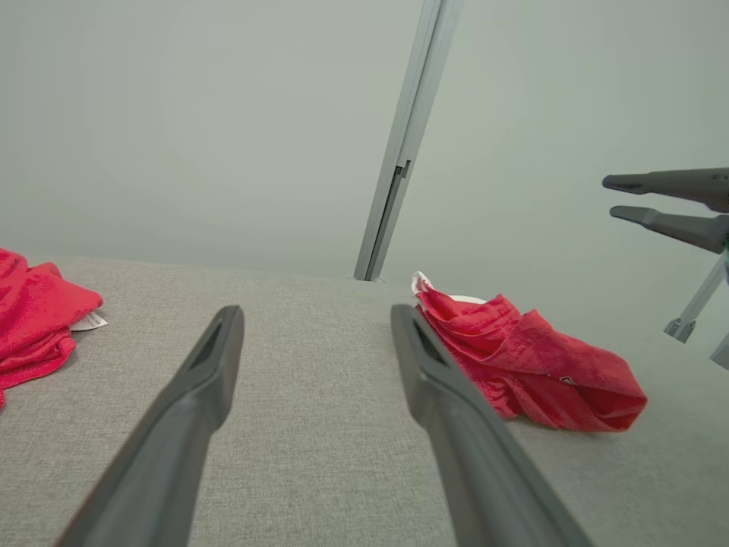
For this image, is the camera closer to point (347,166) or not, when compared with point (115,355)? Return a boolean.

False

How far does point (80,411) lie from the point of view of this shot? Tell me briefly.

It's 0.211 m away.

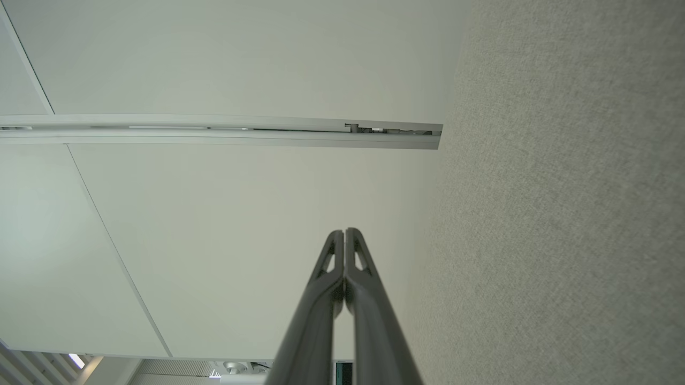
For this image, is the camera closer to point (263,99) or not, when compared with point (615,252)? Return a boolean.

False

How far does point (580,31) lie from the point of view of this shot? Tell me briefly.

It's 0.147 m away.

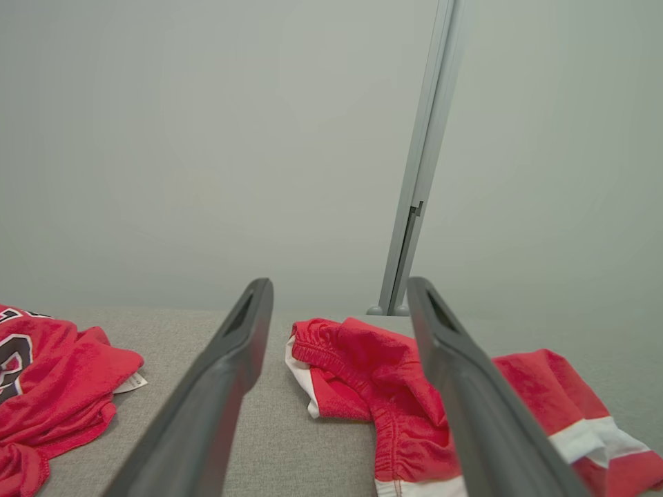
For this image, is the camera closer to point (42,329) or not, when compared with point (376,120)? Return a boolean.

True

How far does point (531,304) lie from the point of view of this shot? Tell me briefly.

It's 0.874 m away.

